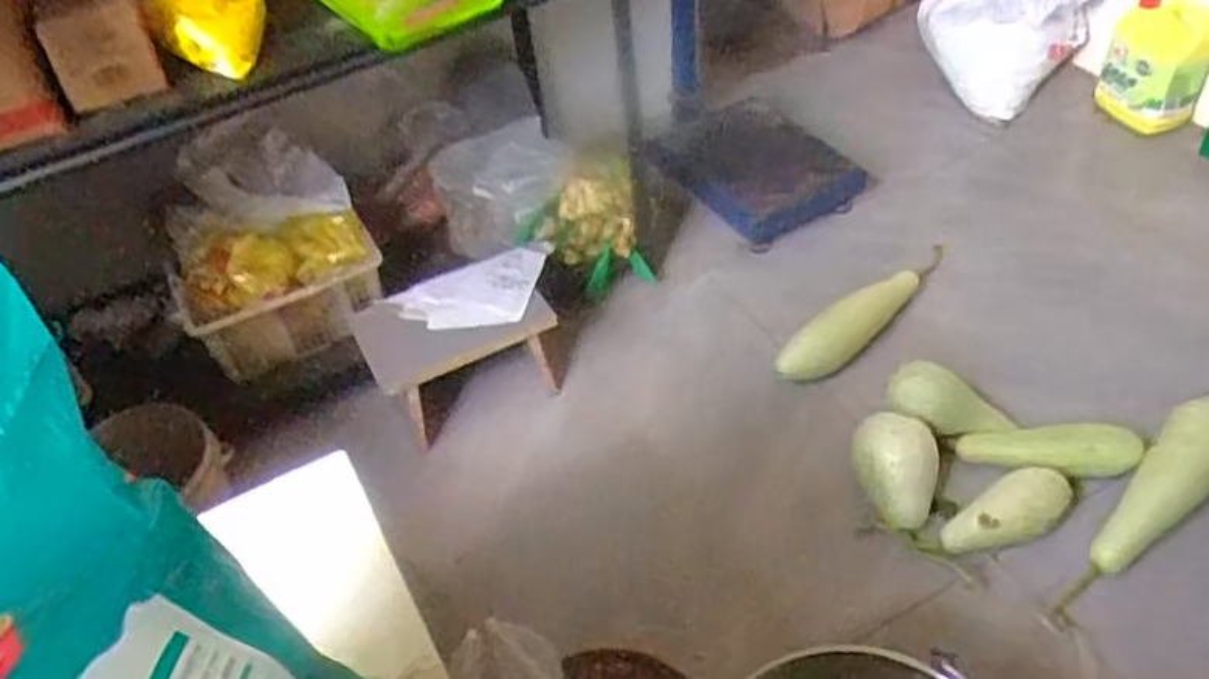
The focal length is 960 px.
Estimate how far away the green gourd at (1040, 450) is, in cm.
169.3
